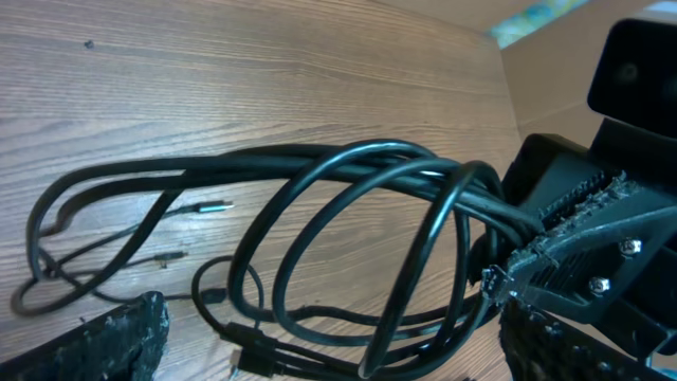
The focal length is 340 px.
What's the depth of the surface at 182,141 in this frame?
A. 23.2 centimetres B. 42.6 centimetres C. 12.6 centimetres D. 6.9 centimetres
B. 42.6 centimetres
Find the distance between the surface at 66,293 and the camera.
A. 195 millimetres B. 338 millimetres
B. 338 millimetres
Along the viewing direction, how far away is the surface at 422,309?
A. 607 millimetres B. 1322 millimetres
A. 607 millimetres
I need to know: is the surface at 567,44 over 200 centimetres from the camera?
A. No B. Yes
A. No
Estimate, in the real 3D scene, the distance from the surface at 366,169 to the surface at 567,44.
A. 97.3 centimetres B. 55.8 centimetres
A. 97.3 centimetres
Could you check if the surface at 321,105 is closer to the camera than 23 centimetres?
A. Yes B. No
B. No
